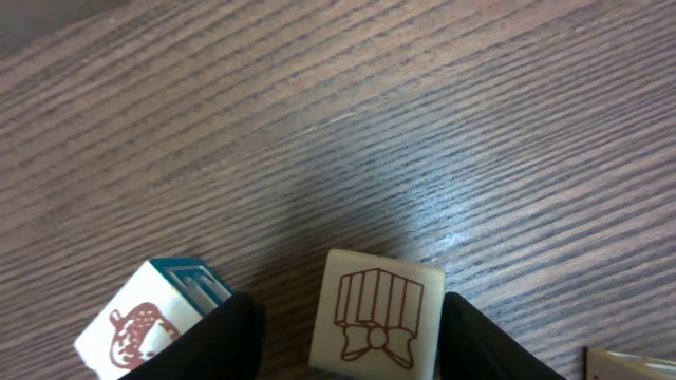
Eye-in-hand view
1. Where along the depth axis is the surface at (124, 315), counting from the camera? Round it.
It's roughly 9 cm from the lens.
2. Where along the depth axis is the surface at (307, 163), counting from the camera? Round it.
It's roughly 13 cm from the lens.
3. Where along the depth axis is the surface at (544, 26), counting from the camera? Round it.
It's roughly 12 cm from the lens.
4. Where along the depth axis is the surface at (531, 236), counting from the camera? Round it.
It's roughly 11 cm from the lens.
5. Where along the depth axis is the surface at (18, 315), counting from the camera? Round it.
It's roughly 13 cm from the lens.
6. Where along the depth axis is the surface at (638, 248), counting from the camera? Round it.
It's roughly 11 cm from the lens.
